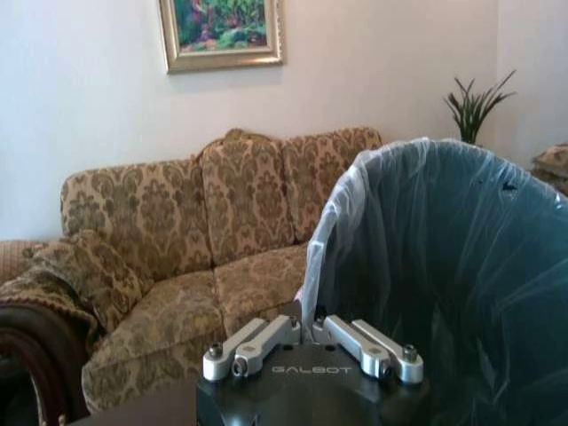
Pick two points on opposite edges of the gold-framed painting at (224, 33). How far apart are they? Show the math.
True size: about 79.4 cm
Edge pixels: (163, 36), (283, 31)
Apparent size = sqrt((283 - 163)^2 + (36 - 31)^2) = 120 px
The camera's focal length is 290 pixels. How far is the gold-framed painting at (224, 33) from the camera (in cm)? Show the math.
Distance = focal length * true size / apparent size = 290 * 79.4 / 120 = 191.9 cm
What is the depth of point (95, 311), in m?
1.16
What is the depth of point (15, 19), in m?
1.60
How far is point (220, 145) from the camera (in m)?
1.81
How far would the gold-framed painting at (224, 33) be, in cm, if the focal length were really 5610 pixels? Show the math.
Distance = focal length * true size / apparent size = 5610 * 79.4 / 120 = 3712.0 cm
